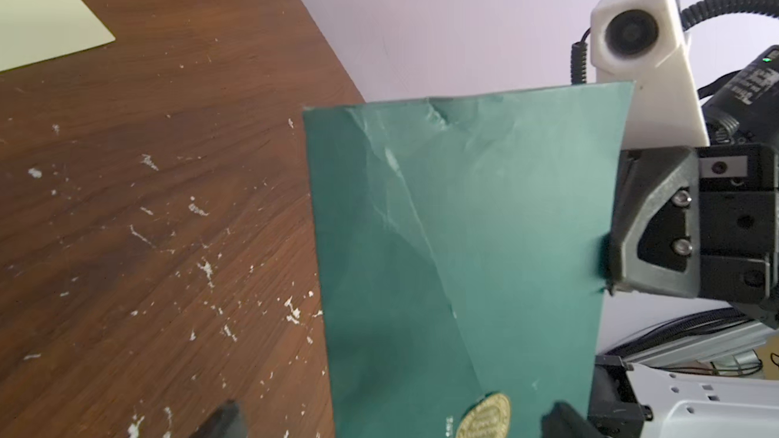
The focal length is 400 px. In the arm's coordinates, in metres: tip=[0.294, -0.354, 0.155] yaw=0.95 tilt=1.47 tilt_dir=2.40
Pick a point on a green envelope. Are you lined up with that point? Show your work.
Green envelope: pixel (463, 191)
Spot straight below the gripper: below the picture
Error right in the picture ≈ -0.014 m
Error up in the picture ≈ 0.037 m
Picture right, in the arm's axes = (cos(yaw), sin(yaw)) = (cos(0.95), sin(0.95)) = (0.582, 0.813)
Picture up, in the arm's axes = (-sin(yaw), cos(yaw)) = (-0.813, 0.582)
Move = error right × picture right + error up × picture up = -0.014 × (0.582, 0.813) + 0.037 × (-0.813, 0.582) = (-0.038, 0.010) m
Goal = tip + move = (0.294, -0.354) + (-0.038, 0.010) = (0.256, -0.344) m
Length of the move = √((-0.038)² + 0.010²) = 0.039 m
Lined up (within 0.02 m)? 0.039 ≥ 0.02, so no
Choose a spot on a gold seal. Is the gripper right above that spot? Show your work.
Gold seal: pixel (482, 431)
Spot straight below the gripper: below the picture
Error right in the picture ≈ 0.055 m
Error up in the picture ≈ 0.016 m
Picture right, in the arm's axes = (cos(yaw), sin(yaw)) = (cos(0.95), sin(0.95)) = (0.582, 0.813)
Picture up, in the arm's axes = (-sin(yaw), cos(yaw)) = (-0.813, 0.582)
Move = error right × picture right + error up × picture up = 0.055 × (0.582, 0.813) + 0.016 × (-0.813, 0.582) = (0.019, 0.054) m
Goal = tip + move = (0.294, -0.354) + (0.019, 0.054) = (0.313, -0.300) m
Length of the move = √(0.019² + 0.054²) = 0.057 m
Lined up (within 0.02 m)? 0.057 ≥ 0.02, so no
